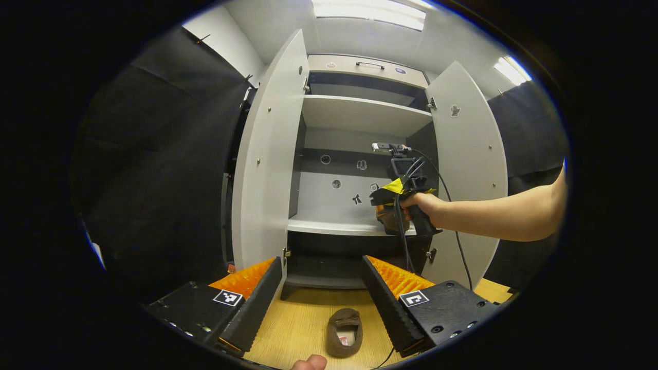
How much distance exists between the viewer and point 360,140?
786mm

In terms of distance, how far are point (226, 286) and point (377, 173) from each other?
0.779 meters

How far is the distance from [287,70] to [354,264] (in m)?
0.783

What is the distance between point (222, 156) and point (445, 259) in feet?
4.234

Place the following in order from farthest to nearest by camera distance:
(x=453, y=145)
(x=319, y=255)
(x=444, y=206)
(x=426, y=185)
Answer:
(x=319, y=255) → (x=453, y=145) → (x=426, y=185) → (x=444, y=206)

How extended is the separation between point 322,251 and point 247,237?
0.575 m

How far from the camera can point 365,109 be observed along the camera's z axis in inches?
22.22

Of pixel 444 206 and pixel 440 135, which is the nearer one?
pixel 444 206

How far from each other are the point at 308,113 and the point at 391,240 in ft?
2.476

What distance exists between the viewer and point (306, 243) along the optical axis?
0.705m

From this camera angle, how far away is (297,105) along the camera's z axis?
46.1 centimetres

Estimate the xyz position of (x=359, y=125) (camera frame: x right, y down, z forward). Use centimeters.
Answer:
(15.0, -32.9, 72.2)

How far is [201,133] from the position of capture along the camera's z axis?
689 mm

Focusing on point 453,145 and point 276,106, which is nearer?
point 276,106

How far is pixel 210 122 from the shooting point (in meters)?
0.745

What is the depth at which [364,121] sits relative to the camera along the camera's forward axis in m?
0.672

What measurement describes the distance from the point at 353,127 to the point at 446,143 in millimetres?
453

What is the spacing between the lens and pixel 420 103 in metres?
0.606

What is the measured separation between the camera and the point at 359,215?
30.59 inches

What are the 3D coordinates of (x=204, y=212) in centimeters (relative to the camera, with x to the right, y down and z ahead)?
(-70.6, 16.8, 74.0)

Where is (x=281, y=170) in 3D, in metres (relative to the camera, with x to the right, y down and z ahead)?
(-0.109, -0.042, 0.373)

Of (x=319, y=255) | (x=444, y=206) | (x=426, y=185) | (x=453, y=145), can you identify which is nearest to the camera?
(x=444, y=206)

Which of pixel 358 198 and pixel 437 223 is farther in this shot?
pixel 358 198
